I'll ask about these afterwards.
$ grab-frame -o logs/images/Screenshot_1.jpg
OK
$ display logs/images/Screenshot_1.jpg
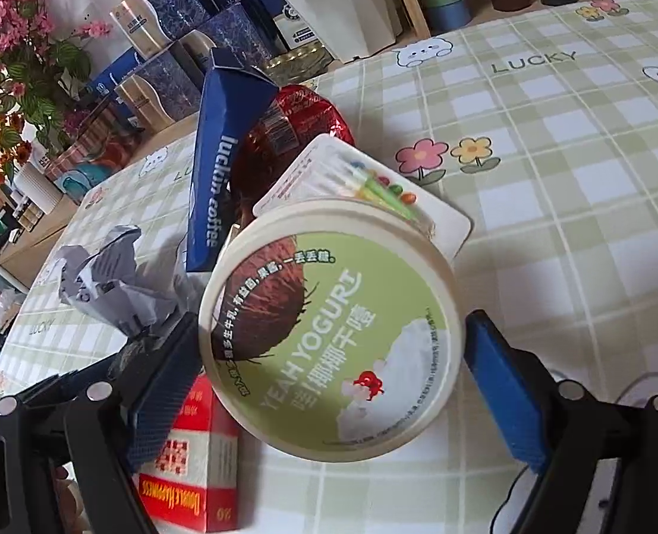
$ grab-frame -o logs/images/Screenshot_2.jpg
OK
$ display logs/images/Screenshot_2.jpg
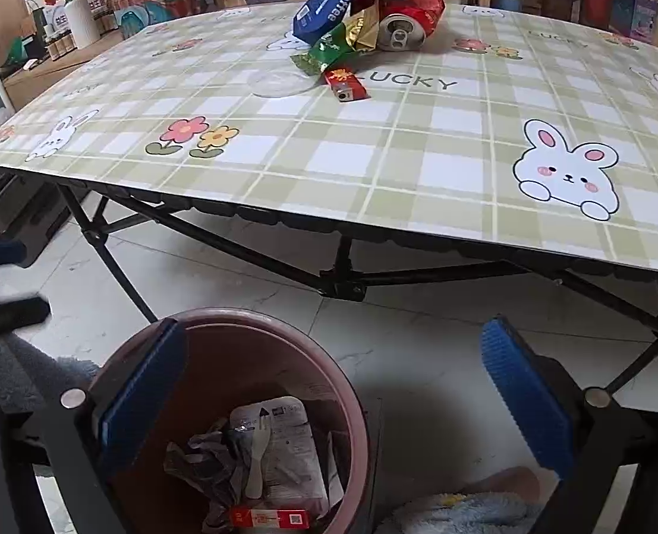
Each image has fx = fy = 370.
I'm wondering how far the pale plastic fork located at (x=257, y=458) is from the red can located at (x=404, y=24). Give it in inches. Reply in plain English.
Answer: Measured point to point, the red can located at (x=404, y=24) and the pale plastic fork located at (x=257, y=458) are 20.1 in apart.
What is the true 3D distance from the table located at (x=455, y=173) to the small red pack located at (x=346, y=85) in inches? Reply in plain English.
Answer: Measured in 3D, the distance from the table located at (x=455, y=173) to the small red pack located at (x=346, y=85) is 4.8 in.
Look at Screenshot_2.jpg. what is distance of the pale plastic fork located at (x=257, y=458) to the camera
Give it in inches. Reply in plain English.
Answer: From where the picture was taken, the pale plastic fork located at (x=257, y=458) is about 16.1 in away.
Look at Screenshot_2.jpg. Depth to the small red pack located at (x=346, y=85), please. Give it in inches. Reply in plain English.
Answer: In camera coordinates, the small red pack located at (x=346, y=85) has a depth of 10.0 in.
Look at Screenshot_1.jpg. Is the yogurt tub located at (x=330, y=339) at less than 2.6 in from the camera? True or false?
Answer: false
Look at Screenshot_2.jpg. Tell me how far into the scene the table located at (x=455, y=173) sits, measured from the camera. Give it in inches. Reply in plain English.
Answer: Measured from the camera, the table located at (x=455, y=173) is 7.6 in away.
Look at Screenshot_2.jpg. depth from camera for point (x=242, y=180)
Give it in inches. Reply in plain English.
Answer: The camera sees point (x=242, y=180) at a depth of 8.2 in.
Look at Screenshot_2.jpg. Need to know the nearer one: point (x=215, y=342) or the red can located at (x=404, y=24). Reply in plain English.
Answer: Point (x=215, y=342) and the red can located at (x=404, y=24) differ in depth, and the closer of them is the red can located at (x=404, y=24).
